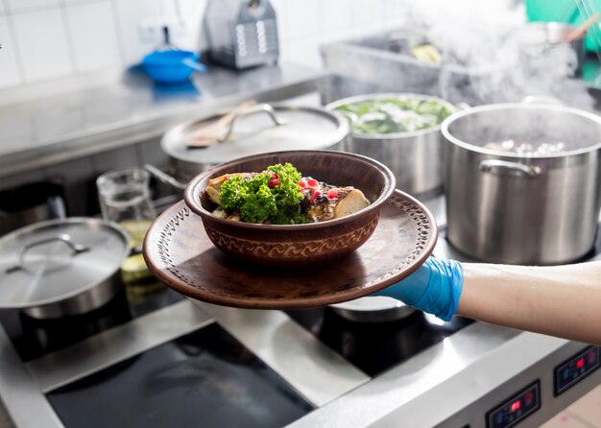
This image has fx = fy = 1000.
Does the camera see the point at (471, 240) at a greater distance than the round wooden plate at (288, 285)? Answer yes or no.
yes
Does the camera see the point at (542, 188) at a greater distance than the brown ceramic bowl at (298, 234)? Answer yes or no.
yes
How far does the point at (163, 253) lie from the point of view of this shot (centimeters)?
97.2 centimeters from the camera.
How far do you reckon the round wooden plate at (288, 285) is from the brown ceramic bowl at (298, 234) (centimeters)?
Roughly 5.1 centimeters.
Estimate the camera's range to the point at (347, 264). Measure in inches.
About 37.8 inches.
